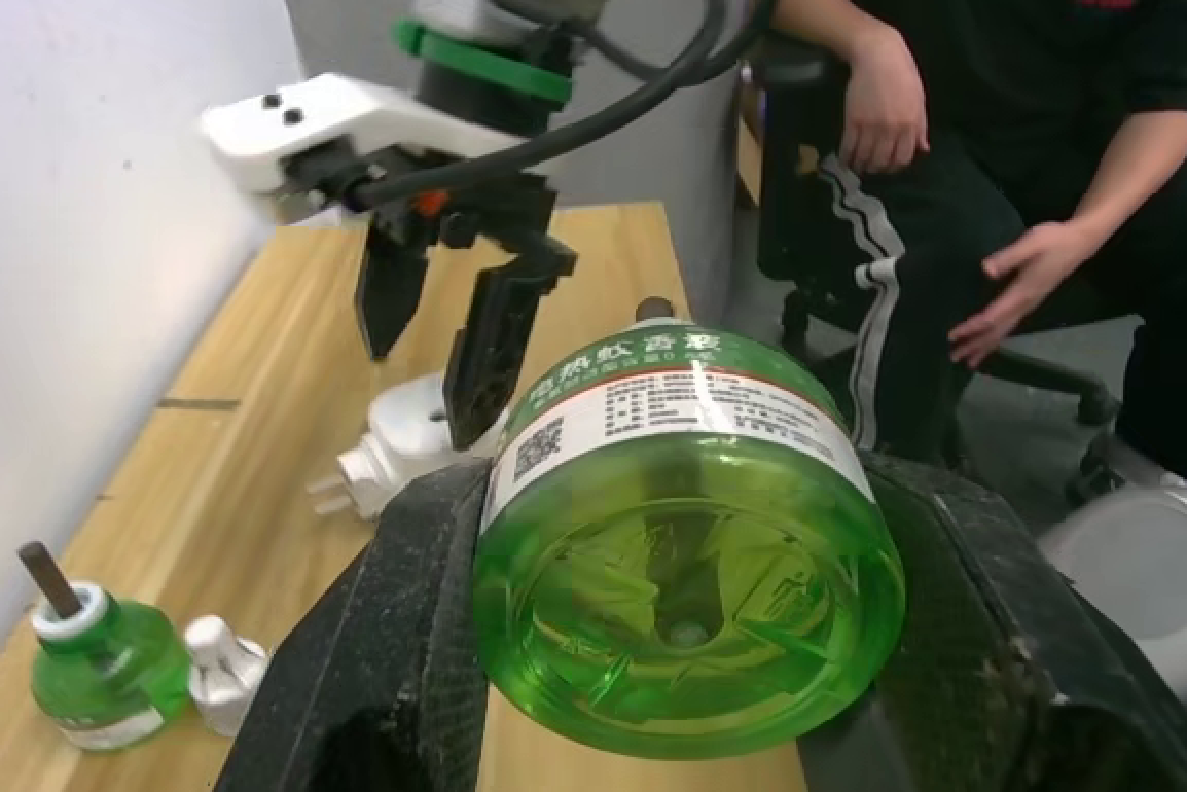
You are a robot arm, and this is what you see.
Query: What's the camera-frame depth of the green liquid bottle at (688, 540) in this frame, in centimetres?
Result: Maybe 7.4 cm.
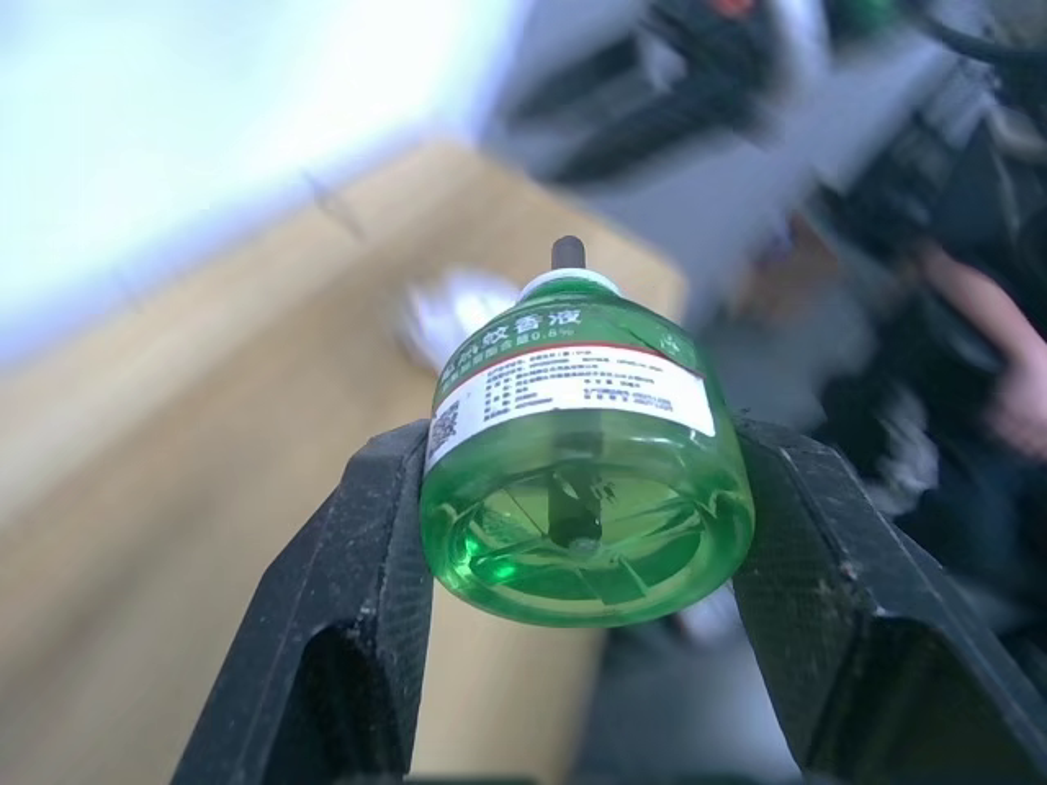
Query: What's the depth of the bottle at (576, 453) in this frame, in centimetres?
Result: Maybe 6.8 cm.
